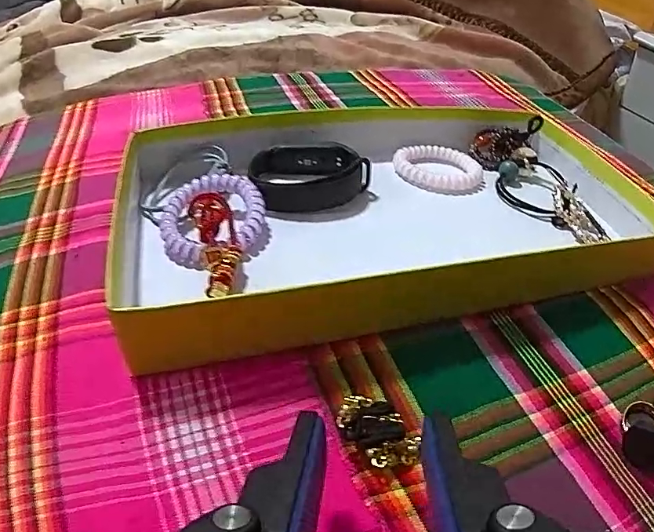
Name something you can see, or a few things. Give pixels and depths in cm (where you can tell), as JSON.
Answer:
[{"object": "yellow tray", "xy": [384, 305], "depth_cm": 18.0}, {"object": "brown blanket", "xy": [227, 27]}, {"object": "ring", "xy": [647, 413]}]

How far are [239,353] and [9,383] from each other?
9.8cm

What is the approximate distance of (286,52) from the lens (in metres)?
0.692

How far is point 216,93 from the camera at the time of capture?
393 mm

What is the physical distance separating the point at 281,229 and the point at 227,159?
0.202 feet

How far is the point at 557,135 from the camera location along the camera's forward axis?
1.008 feet

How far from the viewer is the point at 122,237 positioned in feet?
0.646

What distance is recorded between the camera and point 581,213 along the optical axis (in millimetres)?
262

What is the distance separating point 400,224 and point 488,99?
10.38 inches

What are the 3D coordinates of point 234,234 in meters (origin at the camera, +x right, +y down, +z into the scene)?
(-0.042, -0.015, 0.216)

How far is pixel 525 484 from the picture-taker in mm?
140

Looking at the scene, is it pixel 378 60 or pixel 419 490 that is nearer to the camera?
pixel 419 490

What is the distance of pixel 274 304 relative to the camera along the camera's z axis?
0.163 meters

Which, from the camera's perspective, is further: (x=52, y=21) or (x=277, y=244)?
(x=52, y=21)

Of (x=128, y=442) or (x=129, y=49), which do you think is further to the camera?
(x=129, y=49)

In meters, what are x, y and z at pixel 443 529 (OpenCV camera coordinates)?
(0.021, 0.050, 0.079)

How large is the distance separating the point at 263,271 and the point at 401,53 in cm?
64.2

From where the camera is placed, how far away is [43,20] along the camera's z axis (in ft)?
2.966
